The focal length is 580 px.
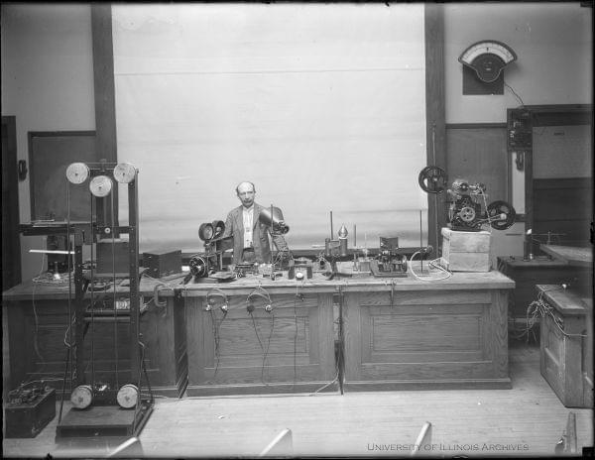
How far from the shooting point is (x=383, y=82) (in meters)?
6.80

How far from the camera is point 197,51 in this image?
6781mm

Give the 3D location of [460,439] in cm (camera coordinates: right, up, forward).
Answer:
(111, -143, 394)

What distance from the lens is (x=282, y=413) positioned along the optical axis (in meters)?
4.43

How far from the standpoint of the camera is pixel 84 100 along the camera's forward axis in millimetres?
6852

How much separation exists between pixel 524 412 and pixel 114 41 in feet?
18.9

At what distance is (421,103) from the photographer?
679 centimetres

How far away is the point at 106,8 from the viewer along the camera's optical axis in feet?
22.0

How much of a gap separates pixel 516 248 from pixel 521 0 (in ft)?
9.25

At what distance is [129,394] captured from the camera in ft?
13.7

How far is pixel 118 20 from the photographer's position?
22.1 feet

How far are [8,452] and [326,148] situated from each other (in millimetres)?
4502

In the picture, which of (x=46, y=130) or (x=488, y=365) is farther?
(x=46, y=130)

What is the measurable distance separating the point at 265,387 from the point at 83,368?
1.43 m

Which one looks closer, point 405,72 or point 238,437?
point 238,437

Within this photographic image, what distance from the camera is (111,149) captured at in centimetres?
680

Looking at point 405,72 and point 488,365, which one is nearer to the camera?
point 488,365

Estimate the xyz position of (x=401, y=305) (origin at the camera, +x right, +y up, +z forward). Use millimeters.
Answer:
(844, -618, 4719)

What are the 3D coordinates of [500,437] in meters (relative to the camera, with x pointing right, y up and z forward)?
(1.39, -1.42, 3.96)

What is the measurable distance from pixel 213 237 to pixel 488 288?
238 cm

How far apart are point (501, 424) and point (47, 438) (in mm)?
3227
